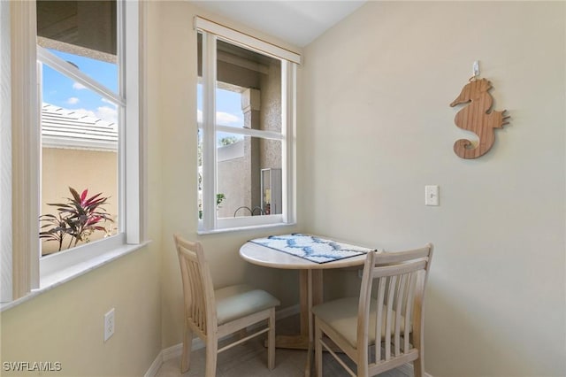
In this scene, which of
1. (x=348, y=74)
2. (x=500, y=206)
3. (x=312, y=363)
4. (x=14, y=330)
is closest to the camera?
(x=14, y=330)

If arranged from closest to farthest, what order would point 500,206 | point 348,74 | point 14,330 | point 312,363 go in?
point 14,330, point 500,206, point 312,363, point 348,74

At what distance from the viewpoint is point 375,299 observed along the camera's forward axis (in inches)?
70.3

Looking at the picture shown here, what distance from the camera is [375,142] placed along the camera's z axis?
6.31ft

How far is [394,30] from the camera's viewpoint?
5.88ft

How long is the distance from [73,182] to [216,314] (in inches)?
39.5

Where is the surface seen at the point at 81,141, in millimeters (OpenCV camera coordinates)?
(-980, -230, 1215)

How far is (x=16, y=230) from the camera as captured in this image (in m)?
0.72

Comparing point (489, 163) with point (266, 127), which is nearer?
point (489, 163)

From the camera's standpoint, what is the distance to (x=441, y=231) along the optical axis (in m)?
1.54

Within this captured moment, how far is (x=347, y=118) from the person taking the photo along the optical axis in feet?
7.08

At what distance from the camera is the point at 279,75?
2.59 m

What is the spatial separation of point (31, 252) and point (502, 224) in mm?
1987

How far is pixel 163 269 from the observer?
1845 millimetres

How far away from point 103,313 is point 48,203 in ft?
1.79

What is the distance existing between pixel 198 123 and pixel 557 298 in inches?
93.8

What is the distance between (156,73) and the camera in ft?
5.77

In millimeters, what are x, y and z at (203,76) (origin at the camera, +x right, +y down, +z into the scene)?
(-656, -927, 2068)

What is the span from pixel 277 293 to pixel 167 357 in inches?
39.7

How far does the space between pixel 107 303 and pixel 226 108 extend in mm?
1678

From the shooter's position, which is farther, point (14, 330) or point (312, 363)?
point (312, 363)

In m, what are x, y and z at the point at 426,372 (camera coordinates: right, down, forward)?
(0.92, 1.18, 1.60)

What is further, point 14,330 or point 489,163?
point 489,163
